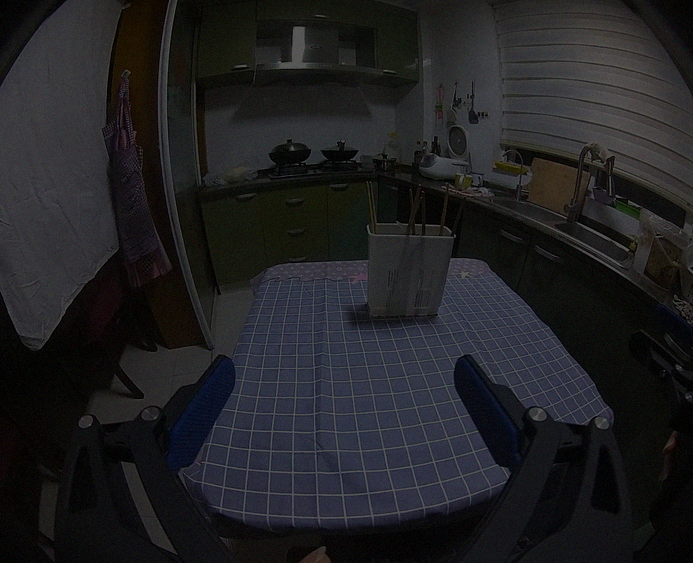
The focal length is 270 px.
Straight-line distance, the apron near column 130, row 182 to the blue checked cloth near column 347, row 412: 119.8 centimeters.
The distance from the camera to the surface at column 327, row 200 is 183.4 centimeters.
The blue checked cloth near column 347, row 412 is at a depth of 31.1 centimeters.
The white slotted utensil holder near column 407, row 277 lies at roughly 44.4 centimeters from the camera.
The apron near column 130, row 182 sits 80.4 centimeters from the camera.
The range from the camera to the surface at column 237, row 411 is 30.4 centimeters.
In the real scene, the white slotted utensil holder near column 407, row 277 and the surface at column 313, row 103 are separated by 215.8 centimeters, point to point.
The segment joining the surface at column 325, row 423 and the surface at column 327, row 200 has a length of 172.1 centimeters.
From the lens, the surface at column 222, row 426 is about 28.0 centimeters away.
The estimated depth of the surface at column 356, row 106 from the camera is 203.5 centimeters.
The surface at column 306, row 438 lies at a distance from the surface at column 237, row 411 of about 10.1 centimeters.
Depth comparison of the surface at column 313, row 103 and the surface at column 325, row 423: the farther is the surface at column 313, row 103.
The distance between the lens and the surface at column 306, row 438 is 27.6 centimeters.
